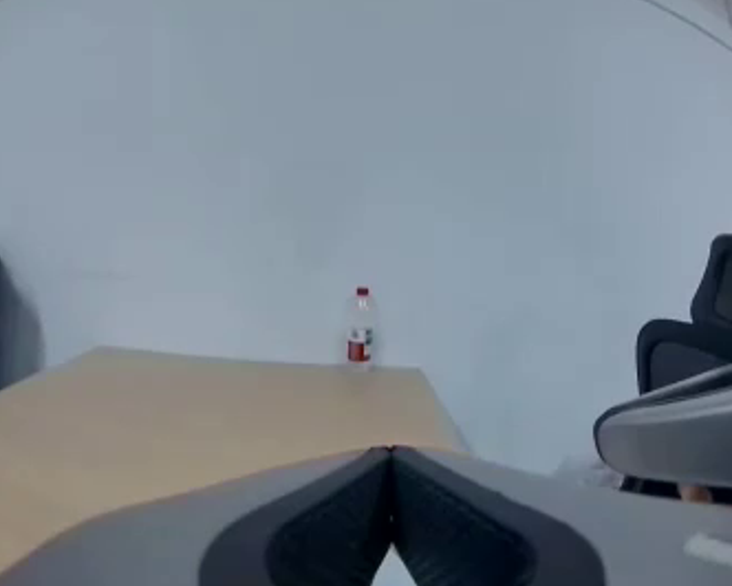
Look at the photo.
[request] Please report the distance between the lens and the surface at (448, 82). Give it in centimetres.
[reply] Around 83.5cm.
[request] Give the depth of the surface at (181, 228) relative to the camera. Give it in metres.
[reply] Around 0.877m.
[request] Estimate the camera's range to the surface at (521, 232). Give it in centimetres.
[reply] Around 90.4cm.
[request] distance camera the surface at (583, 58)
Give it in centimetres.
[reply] Around 82.4cm.
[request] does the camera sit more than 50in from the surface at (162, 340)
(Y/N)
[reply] N.
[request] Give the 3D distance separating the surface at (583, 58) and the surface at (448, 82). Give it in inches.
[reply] Around 20.0in.
